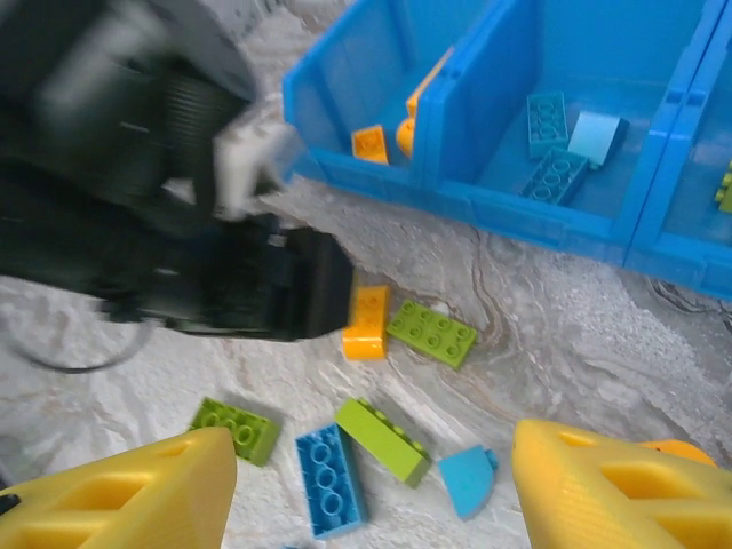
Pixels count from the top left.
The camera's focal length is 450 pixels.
- If we only count the gripper's forward direction, how far is the green bar from the fingertips?
(A) 9.7 centimetres
(B) 20.2 centimetres
(C) 6.8 centimetres
(D) 14.0 centimetres
- D
- Where is the green bar left-right relative to the gripper fingers, and how far, in cm?
- 0.8 centimetres to the right
